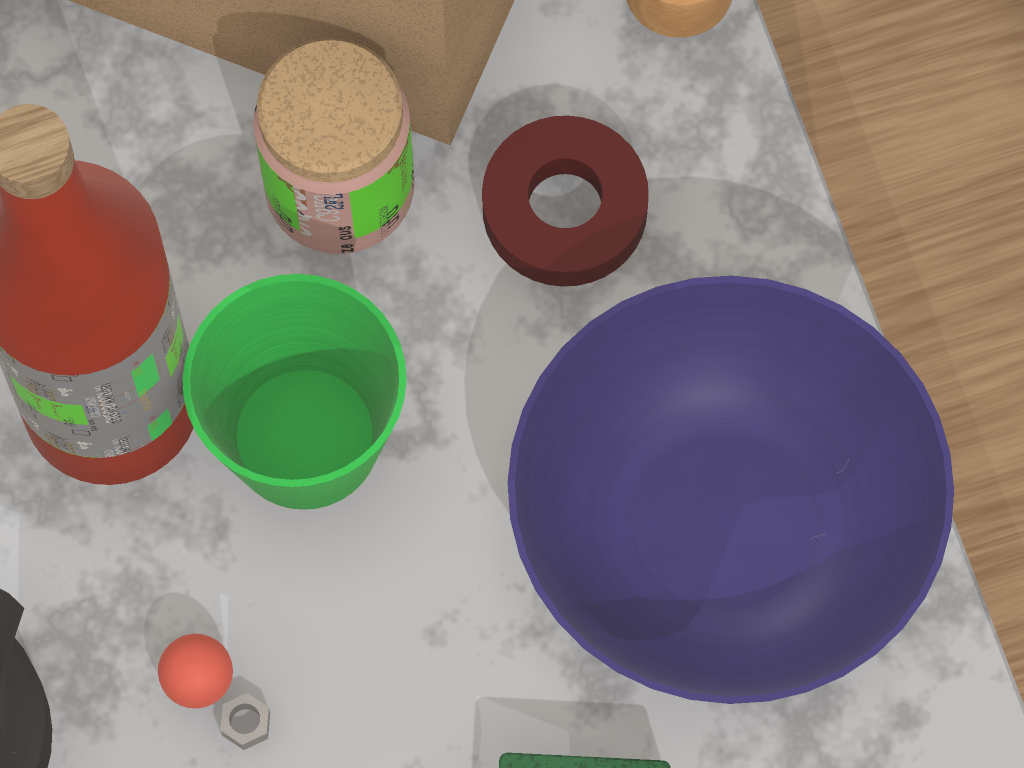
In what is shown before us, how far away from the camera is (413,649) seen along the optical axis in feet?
5.563

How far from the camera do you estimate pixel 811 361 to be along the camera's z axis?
1704mm

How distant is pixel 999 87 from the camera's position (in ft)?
8.693

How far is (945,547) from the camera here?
5.407ft

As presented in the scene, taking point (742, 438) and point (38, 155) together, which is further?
point (742, 438)

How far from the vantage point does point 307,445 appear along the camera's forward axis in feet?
5.640

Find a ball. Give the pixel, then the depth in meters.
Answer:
(195, 671), 1.662 meters

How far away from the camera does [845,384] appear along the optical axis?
1700mm

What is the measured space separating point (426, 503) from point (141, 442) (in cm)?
12.6

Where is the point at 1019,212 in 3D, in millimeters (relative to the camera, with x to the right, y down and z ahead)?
(329, -111, 2623)

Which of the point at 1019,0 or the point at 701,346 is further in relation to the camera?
the point at 1019,0

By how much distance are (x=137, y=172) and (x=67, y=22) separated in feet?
0.256

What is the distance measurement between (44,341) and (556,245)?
0.910ft

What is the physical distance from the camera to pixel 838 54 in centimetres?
265.7

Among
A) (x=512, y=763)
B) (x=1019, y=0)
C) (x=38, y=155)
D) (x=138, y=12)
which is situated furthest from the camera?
(x=1019, y=0)

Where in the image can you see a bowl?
[730, 489]

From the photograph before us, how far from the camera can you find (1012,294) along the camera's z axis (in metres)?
2.605

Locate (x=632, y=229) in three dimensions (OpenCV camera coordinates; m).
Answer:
(0.052, -0.066, 1.732)

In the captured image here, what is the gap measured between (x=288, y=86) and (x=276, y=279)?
0.263 feet
